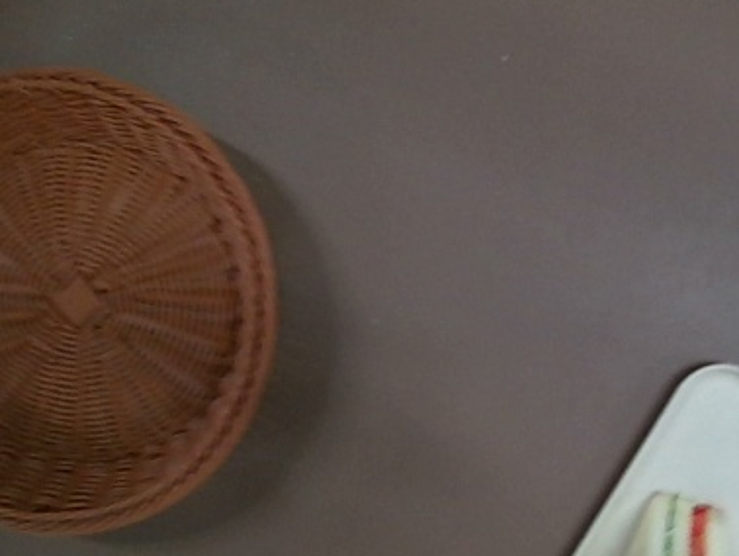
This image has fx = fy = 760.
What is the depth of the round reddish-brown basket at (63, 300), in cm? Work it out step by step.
Real size ~ 28.8 cm
Edge pixels: (60, 69), (60, 533)
Apparent size = 533 - 69 = 464 px
Depth = focal length * real size / apparent size = 760 * 28.8 / 464 = 47.2 cm
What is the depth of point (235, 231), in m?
0.455
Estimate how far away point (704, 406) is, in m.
0.507
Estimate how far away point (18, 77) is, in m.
0.462
